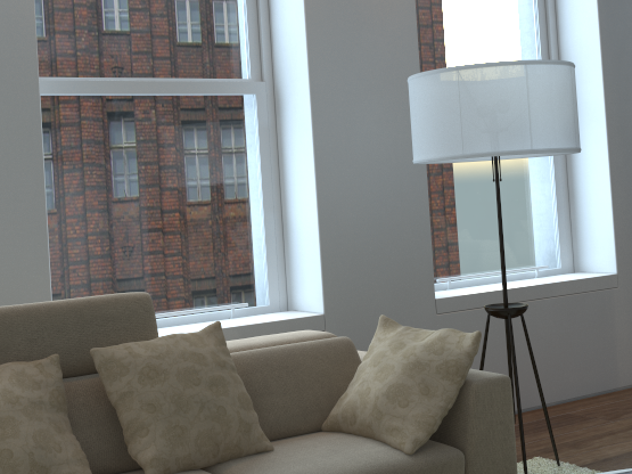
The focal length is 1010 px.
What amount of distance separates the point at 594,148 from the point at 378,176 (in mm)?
1714

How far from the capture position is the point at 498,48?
6.06m

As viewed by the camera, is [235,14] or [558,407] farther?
[558,407]

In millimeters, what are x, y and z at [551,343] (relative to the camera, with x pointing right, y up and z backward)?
(1314, -590, -5761)

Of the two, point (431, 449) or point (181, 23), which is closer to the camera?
point (431, 449)

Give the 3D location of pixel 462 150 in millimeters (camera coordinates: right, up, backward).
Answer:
(582, 342, -4022)

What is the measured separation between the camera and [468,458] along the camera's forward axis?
11.4ft

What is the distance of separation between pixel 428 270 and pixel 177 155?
1.44 m

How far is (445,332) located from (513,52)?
9.77 feet

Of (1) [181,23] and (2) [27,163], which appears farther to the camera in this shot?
(1) [181,23]

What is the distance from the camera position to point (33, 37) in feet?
13.5

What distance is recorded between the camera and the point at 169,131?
482 cm

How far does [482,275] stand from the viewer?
5.86m

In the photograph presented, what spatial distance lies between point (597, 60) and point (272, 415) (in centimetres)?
345

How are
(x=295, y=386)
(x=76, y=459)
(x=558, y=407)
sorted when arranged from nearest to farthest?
(x=76, y=459) < (x=295, y=386) < (x=558, y=407)

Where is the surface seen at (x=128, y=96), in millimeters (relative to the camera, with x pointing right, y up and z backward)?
(-886, 662, -4699)

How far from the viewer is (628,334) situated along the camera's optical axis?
6.11m

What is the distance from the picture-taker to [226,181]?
4.99 meters

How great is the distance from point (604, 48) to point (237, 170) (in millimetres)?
2461

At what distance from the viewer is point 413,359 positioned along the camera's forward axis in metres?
3.58

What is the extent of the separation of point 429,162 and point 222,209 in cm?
108

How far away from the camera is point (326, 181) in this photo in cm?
492

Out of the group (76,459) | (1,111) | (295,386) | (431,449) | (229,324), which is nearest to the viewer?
(76,459)
